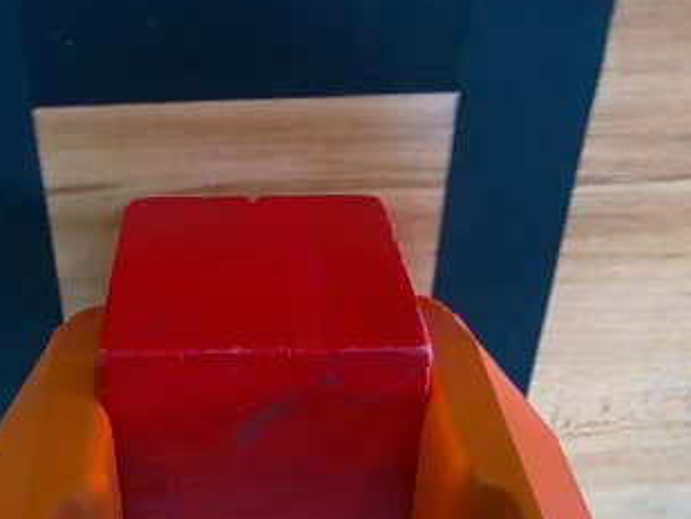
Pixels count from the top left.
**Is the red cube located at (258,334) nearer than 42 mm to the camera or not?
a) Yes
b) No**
b)

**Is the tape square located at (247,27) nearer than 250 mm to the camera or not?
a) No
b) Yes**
b)

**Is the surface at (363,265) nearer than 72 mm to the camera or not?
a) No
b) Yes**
a)

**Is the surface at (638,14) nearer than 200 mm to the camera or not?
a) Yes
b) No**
a)

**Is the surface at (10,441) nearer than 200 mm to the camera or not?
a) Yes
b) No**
a)

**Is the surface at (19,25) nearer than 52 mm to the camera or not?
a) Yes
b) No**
b)

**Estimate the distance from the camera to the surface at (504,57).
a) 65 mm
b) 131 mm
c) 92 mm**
b)

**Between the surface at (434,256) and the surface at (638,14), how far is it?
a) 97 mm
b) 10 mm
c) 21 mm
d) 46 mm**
d)

